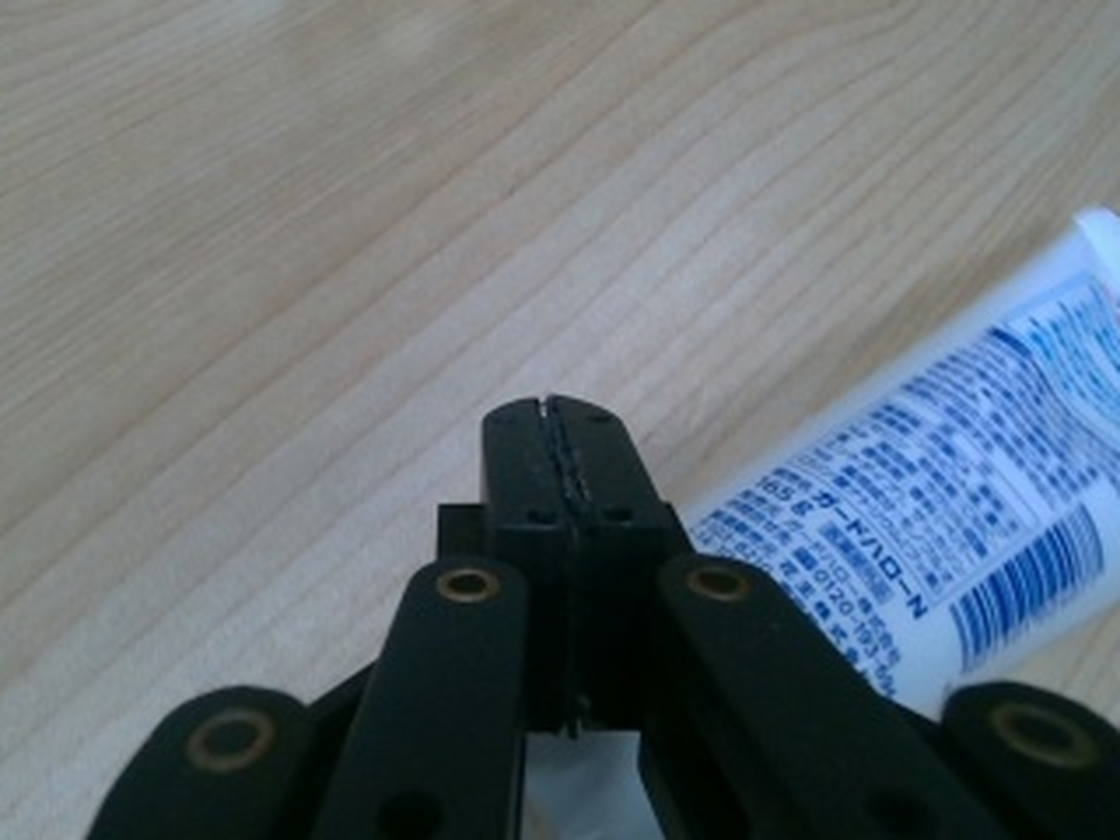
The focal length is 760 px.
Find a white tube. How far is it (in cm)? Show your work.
Pixel: (1065, 516)
Edges: (899, 361), (1087, 618)
Span in pixels = √((1087 − 899)² + (618 − 361)²) = 318 px
True span ≈ 5.1 cm
Distance = focal length × true span / span in pixels = 760 × 5.1 / 318 = 12.2 cm
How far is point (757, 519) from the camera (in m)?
0.123
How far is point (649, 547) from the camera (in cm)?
7.8
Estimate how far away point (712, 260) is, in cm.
15.3
